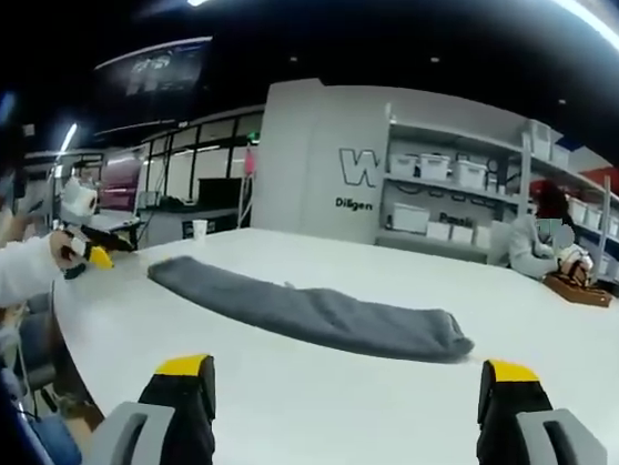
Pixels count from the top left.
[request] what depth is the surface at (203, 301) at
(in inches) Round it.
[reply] 17 inches
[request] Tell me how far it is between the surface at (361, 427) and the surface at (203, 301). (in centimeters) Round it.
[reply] 37 centimeters
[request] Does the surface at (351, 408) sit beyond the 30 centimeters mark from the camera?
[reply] nope
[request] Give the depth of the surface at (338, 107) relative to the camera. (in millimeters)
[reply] 2732 millimeters
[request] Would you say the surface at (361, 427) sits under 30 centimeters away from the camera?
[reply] yep
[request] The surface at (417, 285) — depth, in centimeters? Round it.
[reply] 62 centimeters
